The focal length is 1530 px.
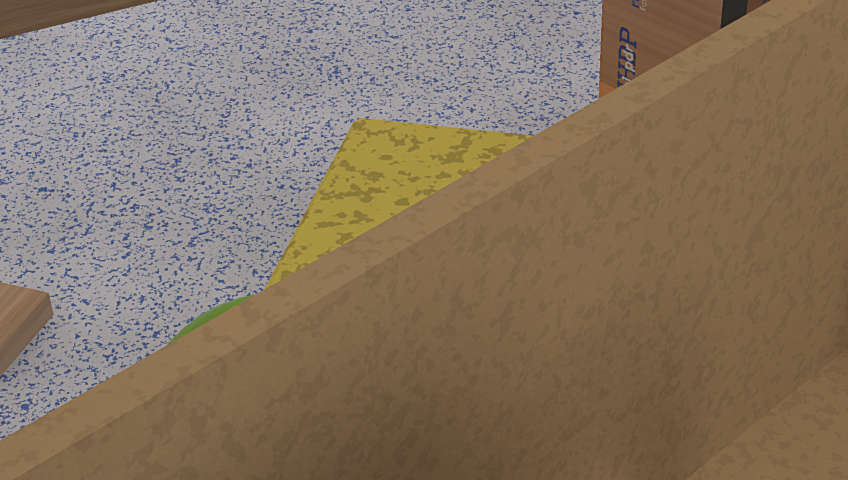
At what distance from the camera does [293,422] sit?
25.6 centimetres

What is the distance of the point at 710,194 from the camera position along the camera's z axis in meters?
0.324

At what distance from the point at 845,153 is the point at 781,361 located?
0.187ft

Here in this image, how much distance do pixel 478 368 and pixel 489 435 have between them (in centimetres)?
1.9

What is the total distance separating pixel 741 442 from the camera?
38.4 cm

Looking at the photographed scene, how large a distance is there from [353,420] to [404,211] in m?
0.038

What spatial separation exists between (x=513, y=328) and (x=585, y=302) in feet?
0.071

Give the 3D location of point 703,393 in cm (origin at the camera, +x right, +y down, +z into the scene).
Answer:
(6.6, 3.6, 36.1)

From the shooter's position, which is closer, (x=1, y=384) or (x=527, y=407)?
(x=527, y=407)

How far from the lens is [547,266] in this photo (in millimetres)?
291

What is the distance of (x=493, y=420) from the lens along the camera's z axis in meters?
0.300

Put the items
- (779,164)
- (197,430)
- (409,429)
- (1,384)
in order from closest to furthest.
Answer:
(197,430), (409,429), (779,164), (1,384)

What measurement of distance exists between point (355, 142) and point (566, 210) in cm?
16.1

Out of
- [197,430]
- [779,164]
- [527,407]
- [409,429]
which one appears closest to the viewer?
[197,430]

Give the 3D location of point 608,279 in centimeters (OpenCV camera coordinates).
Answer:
(3.7, 0.8, 30.9)

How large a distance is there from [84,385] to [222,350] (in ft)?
0.615

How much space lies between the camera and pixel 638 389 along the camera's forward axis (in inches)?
13.28

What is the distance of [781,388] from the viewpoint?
39.2 cm

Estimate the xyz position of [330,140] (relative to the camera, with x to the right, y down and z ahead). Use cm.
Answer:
(-3.1, -3.3, 50.9)

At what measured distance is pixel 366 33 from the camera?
0.568 meters

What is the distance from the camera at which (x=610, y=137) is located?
0.943ft
